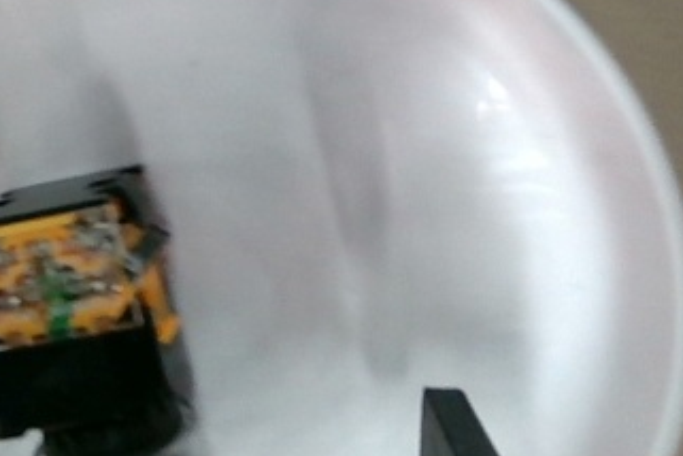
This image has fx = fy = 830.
Need the left-right offset of the pale pink plate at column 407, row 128 wrt the fingertips.
1) right: 43 millimeters
2) left: 43 millimeters
1
How long is a straight line from the fingertips to the orange switch?
1) 16 millimeters
2) 31 millimeters
2
by how far is the pale pink plate above or below the gripper axis in the wrist cam image
1) down: 56 millimeters
2) up: 56 millimeters
2
